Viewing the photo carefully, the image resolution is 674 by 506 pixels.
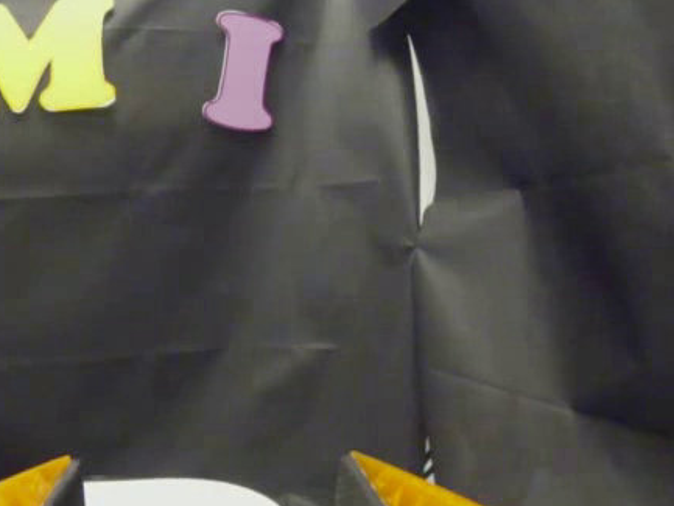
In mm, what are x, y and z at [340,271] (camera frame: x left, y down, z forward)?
(-8, 44, 1057)

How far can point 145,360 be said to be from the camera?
98.3 cm

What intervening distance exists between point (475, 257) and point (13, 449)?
105.6 centimetres

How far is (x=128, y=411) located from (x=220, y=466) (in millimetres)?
259

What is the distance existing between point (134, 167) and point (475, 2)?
0.753 meters

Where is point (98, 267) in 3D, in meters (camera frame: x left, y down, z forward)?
(0.479, 0.031, 0.936)

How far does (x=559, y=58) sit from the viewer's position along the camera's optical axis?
598 mm

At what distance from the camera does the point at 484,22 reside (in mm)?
716

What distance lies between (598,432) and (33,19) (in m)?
1.318

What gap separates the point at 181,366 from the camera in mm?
1014

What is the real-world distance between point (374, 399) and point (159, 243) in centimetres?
59.7

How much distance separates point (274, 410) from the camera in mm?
1062

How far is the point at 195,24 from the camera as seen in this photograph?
973 millimetres

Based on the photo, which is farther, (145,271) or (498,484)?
(145,271)

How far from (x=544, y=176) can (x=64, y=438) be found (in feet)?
3.584

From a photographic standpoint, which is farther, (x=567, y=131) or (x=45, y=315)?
(x=45, y=315)

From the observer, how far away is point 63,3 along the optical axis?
0.846 meters

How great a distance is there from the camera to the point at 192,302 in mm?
1016

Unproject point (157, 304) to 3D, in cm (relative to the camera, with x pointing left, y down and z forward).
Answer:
(36.7, 12.3, 98.8)

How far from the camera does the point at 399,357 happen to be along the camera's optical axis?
102.1 cm

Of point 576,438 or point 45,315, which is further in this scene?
point 45,315
